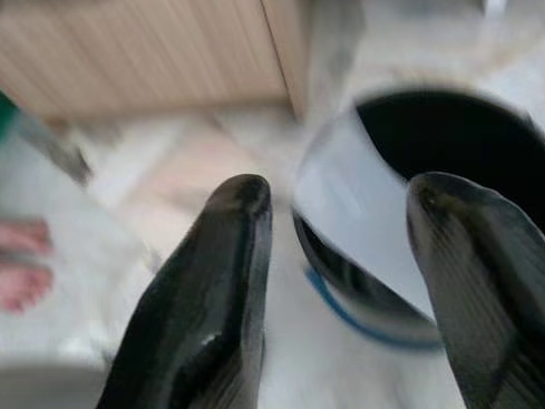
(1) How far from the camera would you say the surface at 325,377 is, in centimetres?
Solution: 69.3
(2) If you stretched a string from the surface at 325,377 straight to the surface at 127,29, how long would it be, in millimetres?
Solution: 624
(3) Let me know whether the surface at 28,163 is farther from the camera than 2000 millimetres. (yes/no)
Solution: no
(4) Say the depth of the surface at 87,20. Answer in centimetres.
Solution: 70.8
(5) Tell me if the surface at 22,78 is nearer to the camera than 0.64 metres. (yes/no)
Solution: no
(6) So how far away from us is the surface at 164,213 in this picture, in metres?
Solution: 0.883
